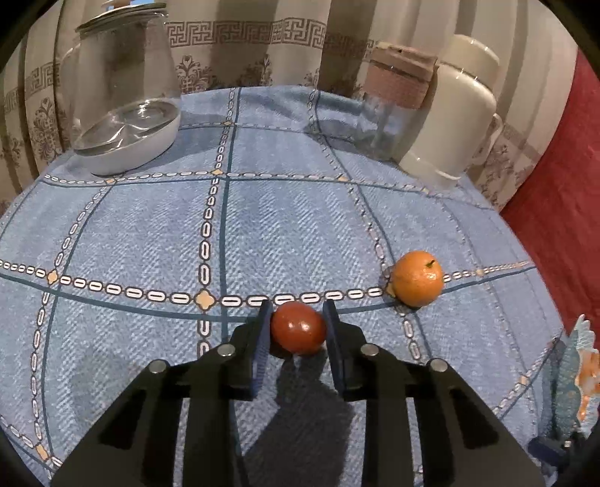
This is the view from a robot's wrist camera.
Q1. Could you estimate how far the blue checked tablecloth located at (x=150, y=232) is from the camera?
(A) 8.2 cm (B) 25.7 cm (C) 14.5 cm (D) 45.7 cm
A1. (C) 14.5 cm

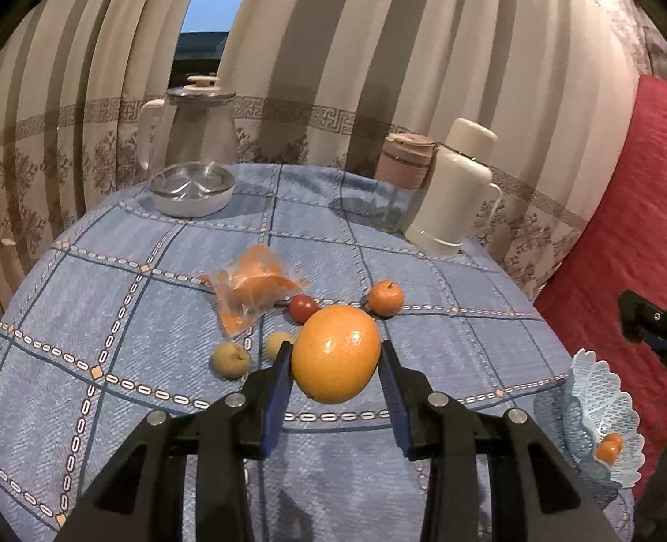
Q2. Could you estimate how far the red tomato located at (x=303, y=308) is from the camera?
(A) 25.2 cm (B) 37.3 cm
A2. (A) 25.2 cm

